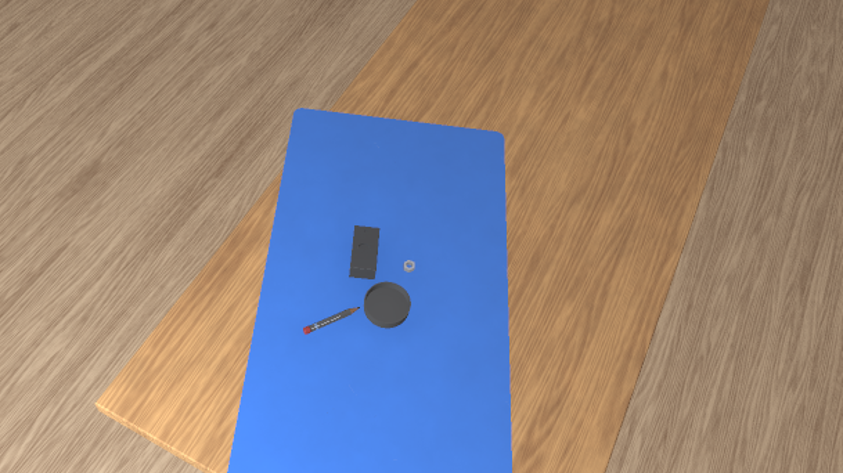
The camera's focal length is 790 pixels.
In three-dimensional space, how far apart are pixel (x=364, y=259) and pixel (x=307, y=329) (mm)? 138 mm
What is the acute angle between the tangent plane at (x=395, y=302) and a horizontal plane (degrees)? 0°
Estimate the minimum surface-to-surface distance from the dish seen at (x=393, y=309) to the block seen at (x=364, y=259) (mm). 16 mm
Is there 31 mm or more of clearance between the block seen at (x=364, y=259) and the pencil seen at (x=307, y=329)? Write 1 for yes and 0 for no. 1
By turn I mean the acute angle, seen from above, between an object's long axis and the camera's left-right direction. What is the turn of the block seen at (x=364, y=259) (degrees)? 88°
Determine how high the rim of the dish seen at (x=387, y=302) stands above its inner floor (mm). 13 mm
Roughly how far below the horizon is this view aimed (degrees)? 56°
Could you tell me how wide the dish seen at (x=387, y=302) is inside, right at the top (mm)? 66 mm
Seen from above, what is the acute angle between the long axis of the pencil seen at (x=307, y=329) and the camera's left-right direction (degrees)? 30°
